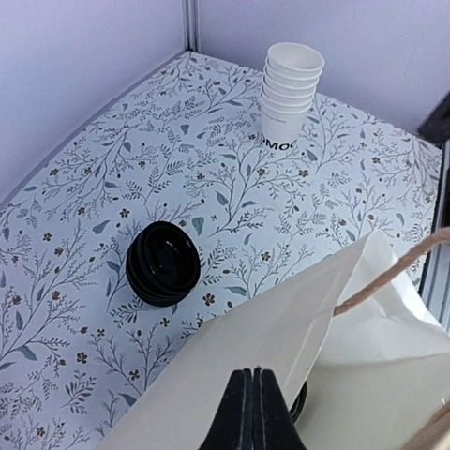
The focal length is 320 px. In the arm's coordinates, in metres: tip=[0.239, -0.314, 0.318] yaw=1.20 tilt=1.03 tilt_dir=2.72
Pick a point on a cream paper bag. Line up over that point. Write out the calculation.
Cream paper bag: pixel (380, 365)
Where the gripper would land: (232, 400)
Gap right in the image ≈ 0.120 m
Gap up in the image ≈ 0.020 m
Image right, in the arm's axes = (cos(yaw), sin(yaw)) = (cos(1.20), sin(1.20)) = (0.362, 0.932)
Image up, in the arm's axes = (-sin(yaw), cos(yaw)) = (-0.932, 0.362)
Move = gap right × image right + gap up × image up = 0.120 × (0.362, 0.932) + 0.020 × (-0.932, 0.362) = (0.025, 0.119) m
Goal = tip + move = (0.239, -0.314) + (0.025, 0.119) = (0.264, -0.195) m
Distance to move = √(0.025² + 0.119²) = 0.122 m
Lined up before the move (within 0.02 m)? 0.122 ≥ 0.02, so no
